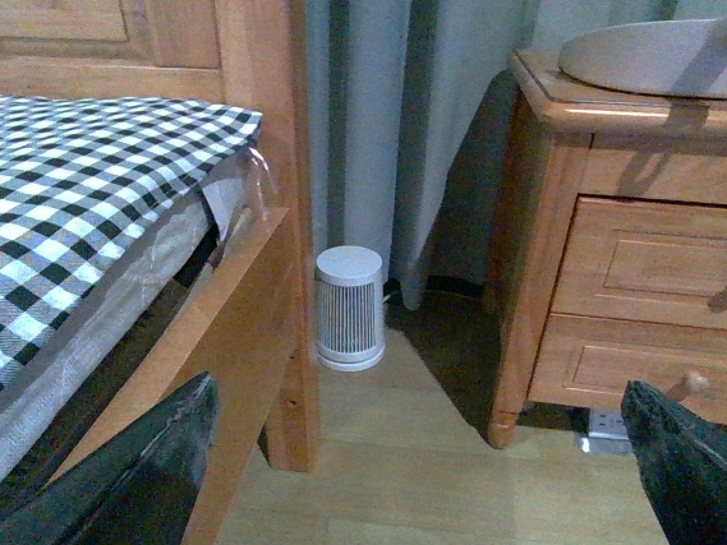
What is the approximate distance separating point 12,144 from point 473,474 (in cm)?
65.4

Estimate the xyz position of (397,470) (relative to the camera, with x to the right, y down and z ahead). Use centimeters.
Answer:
(4.9, 28.3, 71.8)

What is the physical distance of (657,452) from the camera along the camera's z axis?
0.088 m

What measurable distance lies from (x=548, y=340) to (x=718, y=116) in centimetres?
28.4

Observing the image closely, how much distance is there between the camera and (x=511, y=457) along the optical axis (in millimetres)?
734

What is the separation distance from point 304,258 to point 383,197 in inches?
15.45

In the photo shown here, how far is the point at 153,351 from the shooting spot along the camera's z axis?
0.287 m

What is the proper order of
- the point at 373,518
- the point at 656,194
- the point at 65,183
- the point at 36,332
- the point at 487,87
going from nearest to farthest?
1. the point at 36,332
2. the point at 65,183
3. the point at 656,194
4. the point at 373,518
5. the point at 487,87

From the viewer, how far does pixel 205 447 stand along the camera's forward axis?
100mm

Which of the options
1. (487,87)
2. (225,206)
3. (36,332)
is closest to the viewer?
(36,332)

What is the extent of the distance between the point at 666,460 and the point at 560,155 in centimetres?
44.9

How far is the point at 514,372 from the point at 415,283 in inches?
15.29

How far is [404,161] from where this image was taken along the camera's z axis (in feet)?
2.944

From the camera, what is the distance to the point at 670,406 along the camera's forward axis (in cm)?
8.6

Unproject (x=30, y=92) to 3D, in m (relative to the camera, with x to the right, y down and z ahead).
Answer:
(-0.304, -0.164, 0.473)

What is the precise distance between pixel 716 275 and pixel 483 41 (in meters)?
0.486

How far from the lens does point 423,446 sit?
75.5cm

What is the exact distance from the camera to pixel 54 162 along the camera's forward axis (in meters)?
0.287

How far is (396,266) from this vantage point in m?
1.003

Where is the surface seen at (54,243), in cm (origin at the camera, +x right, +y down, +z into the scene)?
(-13.6, -1.3, 22.7)

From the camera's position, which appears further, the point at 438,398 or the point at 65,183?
the point at 438,398

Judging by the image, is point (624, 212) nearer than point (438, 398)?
Yes
